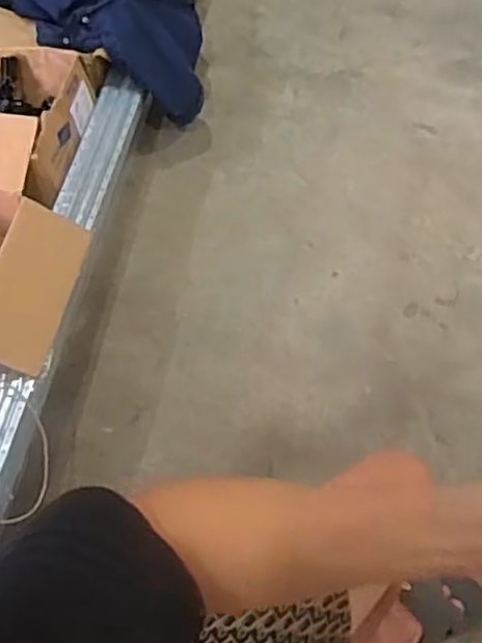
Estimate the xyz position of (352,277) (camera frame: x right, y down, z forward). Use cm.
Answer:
(21.6, -8.8, 139.5)

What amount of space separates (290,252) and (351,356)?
257 mm

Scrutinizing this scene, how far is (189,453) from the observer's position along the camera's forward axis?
1.155 meters

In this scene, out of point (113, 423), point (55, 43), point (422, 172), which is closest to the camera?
point (113, 423)

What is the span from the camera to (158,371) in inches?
48.53

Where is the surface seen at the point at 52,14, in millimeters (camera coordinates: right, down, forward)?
(-395, -647, 1384)

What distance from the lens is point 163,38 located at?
1422 millimetres

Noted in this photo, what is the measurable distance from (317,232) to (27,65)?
696mm

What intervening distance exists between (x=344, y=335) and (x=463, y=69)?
2.743ft

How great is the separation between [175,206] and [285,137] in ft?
1.060

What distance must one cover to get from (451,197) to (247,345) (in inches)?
22.22

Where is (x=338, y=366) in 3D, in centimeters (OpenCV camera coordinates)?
(17.2, 8.0, 128.2)

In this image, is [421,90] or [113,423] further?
[421,90]

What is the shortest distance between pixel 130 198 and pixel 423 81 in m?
0.781

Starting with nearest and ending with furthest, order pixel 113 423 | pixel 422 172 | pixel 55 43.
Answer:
pixel 113 423, pixel 55 43, pixel 422 172

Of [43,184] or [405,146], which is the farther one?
[405,146]

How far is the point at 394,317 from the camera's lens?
4.412ft

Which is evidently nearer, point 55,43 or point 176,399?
point 176,399

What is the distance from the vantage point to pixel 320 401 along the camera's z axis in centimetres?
122.7

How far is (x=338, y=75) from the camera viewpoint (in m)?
1.721

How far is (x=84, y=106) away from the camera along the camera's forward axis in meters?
1.351

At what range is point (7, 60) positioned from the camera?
1357 millimetres

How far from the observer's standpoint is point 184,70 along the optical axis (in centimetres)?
144.8
